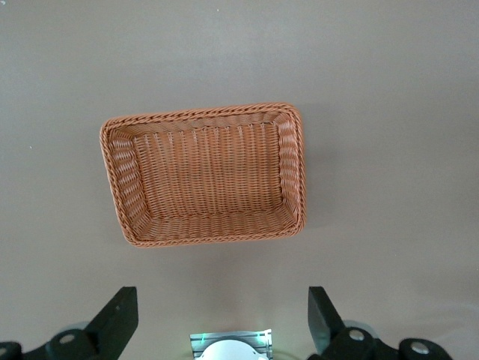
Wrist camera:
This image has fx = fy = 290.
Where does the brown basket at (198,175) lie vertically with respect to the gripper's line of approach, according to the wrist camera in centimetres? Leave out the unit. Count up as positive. 4.1
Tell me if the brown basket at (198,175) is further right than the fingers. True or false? false
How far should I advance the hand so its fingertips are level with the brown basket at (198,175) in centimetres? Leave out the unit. 40.7
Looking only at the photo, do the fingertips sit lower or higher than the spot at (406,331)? higher
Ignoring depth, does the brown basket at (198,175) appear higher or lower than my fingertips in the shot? higher
